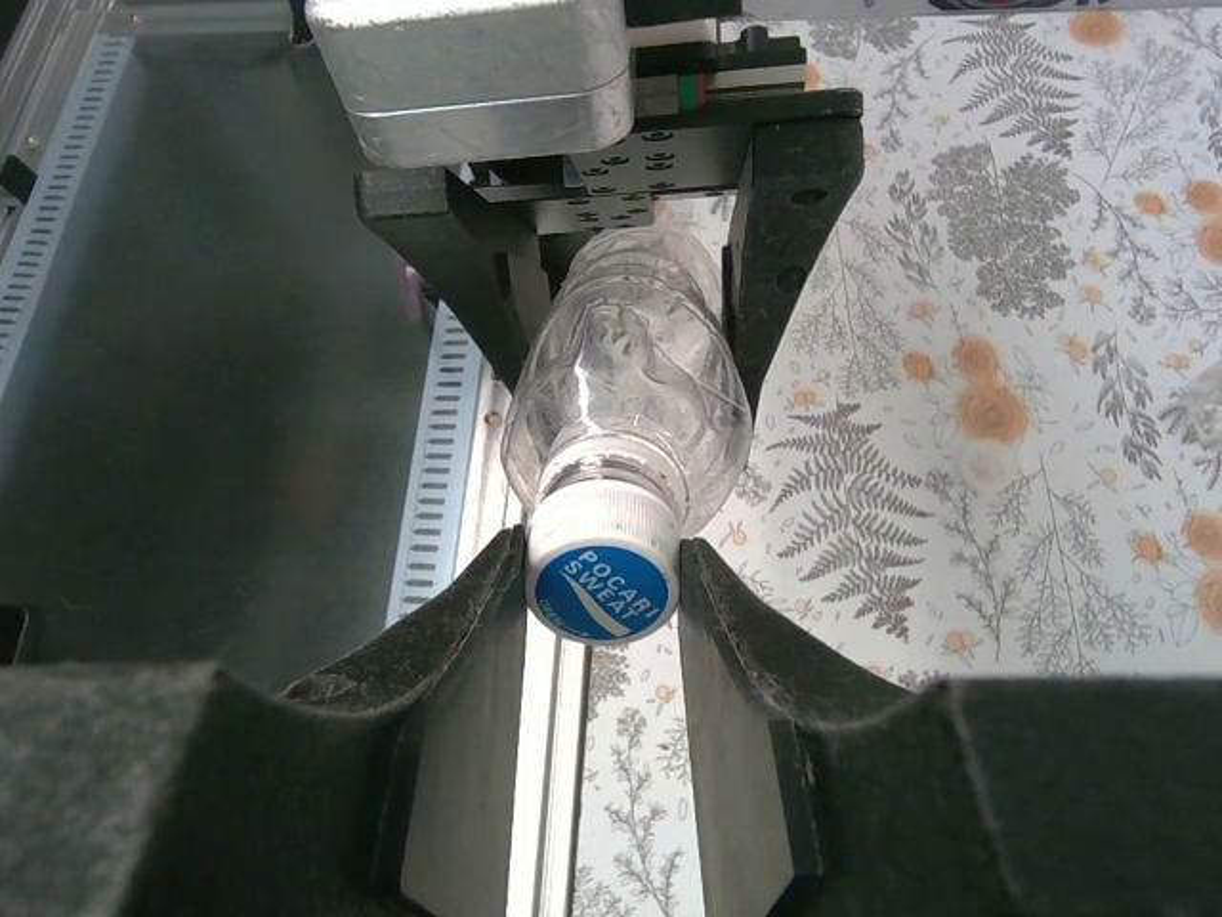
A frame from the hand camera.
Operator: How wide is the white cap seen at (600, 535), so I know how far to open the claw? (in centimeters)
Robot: 2.6 centimeters
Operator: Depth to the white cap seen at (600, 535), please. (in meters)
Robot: 0.131 meters
